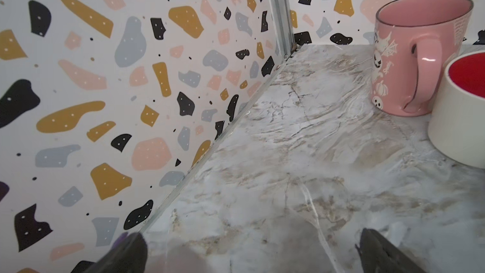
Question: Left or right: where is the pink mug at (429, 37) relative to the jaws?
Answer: Right

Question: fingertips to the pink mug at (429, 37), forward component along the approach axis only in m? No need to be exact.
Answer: ~0.16m

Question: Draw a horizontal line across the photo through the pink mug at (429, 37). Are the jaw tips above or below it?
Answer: Below

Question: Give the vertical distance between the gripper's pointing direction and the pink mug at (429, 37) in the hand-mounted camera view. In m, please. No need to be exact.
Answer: Up: 0.06m

